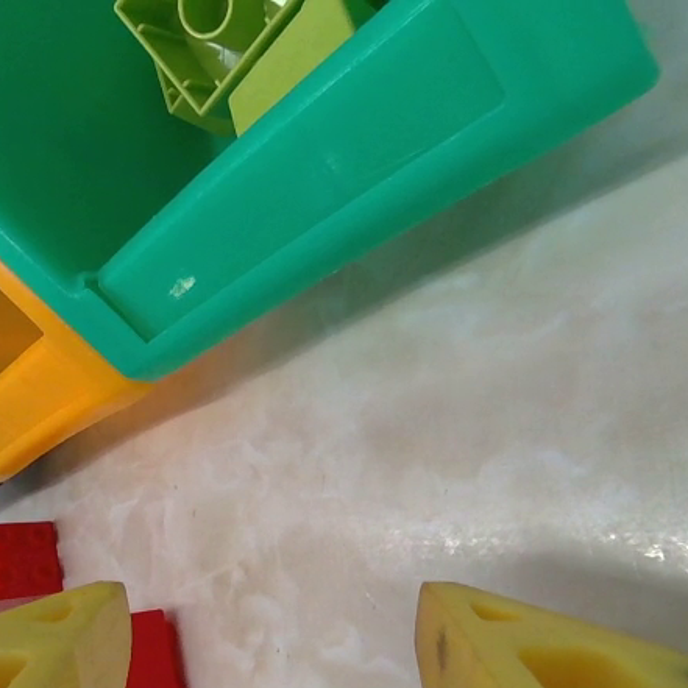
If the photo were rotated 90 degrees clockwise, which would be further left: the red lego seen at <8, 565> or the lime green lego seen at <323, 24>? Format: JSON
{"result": "the red lego"}
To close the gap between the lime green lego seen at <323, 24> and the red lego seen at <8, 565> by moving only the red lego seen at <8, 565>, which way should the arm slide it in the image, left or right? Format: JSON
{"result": "right"}
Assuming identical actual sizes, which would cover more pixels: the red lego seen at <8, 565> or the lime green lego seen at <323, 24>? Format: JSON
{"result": "the lime green lego"}
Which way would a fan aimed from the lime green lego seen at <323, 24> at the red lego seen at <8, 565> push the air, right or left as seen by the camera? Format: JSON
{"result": "left"}
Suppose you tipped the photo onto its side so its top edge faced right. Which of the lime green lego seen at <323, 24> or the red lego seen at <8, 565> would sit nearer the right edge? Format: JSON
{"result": "the lime green lego"}
